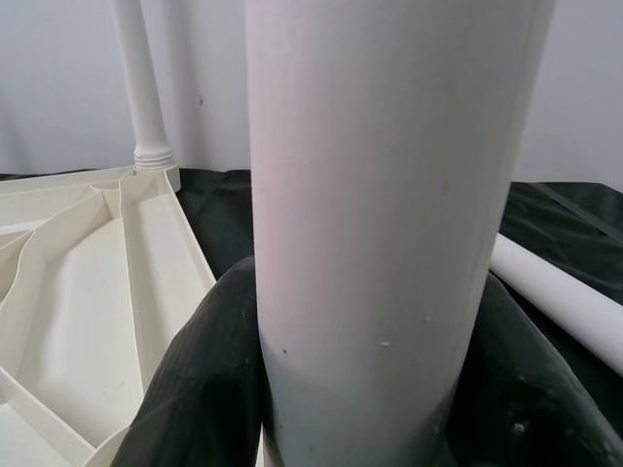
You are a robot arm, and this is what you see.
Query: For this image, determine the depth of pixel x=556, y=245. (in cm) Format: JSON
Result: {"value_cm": 43.2}
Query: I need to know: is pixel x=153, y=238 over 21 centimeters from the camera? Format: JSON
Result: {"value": true}
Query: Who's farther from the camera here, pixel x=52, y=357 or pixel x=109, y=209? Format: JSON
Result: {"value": "pixel x=109, y=209"}
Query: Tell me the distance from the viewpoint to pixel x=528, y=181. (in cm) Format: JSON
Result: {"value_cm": 57.6}
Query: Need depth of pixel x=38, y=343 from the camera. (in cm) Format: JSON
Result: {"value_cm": 29.8}
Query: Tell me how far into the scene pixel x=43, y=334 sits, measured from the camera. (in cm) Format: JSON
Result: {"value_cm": 30.7}
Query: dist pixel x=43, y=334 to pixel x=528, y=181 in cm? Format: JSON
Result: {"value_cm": 61.2}
